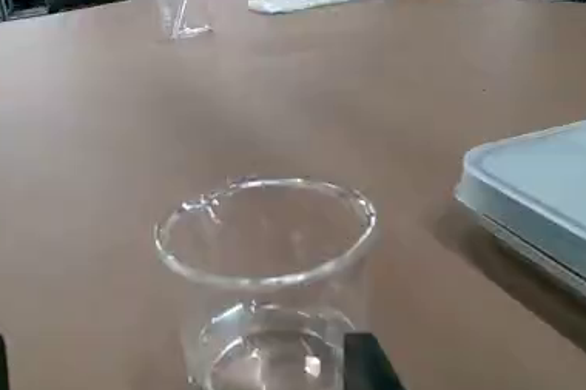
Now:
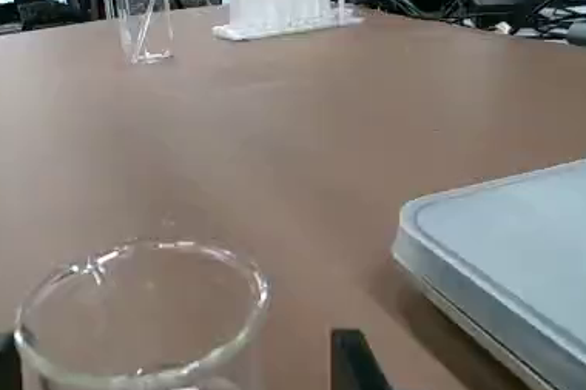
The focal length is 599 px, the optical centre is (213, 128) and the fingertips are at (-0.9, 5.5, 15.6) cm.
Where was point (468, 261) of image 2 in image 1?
[536, 197]
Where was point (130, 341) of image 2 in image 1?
[245, 261]
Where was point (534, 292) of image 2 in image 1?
out of view
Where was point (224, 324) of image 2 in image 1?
[327, 247]
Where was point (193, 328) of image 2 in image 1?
[299, 248]
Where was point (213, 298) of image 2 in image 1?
[316, 226]
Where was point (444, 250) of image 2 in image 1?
[512, 189]
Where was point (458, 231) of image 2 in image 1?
[524, 172]
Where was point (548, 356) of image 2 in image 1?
out of view
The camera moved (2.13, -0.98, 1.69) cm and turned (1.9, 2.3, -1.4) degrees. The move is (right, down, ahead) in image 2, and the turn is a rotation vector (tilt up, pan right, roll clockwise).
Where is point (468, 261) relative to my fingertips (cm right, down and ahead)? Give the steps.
Same point in image 1: (536, 197)
Lens distortion: small
Corrected for the turn = (536, 197) rotated by (-1.9, -2.3, 1.4) degrees = (505, 223)
Disparity in y = 223 - 261 = -38 px
Pixels from centre = 223 - 128 = 95 px
Depth = (focal length * move down - pixels from centre * move ahead) / disparity = (599 * (-0.98) - 95 * 1.69) / (-38) = (-587.02 - 160.55) / (-38) = -747.57 / (-38) = 19.7 cm
Right of the camera = (x - centre x) * depth / focal length = (468 - 213) * 19.7 / 599 = 8.4 cm
Down from the camera = (y - centre y) * depth / focal length = (261 - 128) * 19.7 / 599 = 4.4 cm
Offset = (right, down, depth) - fingertips = (8.4, 4.4, 19.7) - (-0.9, 5.5, 15.6) = (9.3, -1.1, 4.1) cm
Between the fingers? no
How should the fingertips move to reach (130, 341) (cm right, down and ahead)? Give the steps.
Same point in image 1: (245, 261)
Lens distortion: small
Corrected for the turn = (245, 261) rotated by (-1.9, -2.3, 1.4) degrees = (218, 282)
Disparity in x = 218 - 130 = 88 px
Pixels from centre = 218 - 213 = 5 px
Depth = (focal length * move right - pixels from centre * move ahead) / disparity = (599 * 2.13 - 5 * 1.69) / 88 = (1275.87 - 8.45) / 88 = 1267.42 / 88 = 14.4 cm
Right of the camera = (x - centre x) * depth / focal length = (130 - 213) * 14.4 / 599 = -2.0 cm
Down from the camera = (y - centre y) * depth / focal length = (341 - 128) * 14.4 / 599 = 5.1 cm
Offset = (right, down, depth) - fingertips = (-2.0, 5.1, 14.4) - (-0.9, 5.5, 15.6) = (-1.1, -0.4, -1.2) cm
Between the fingers? yes
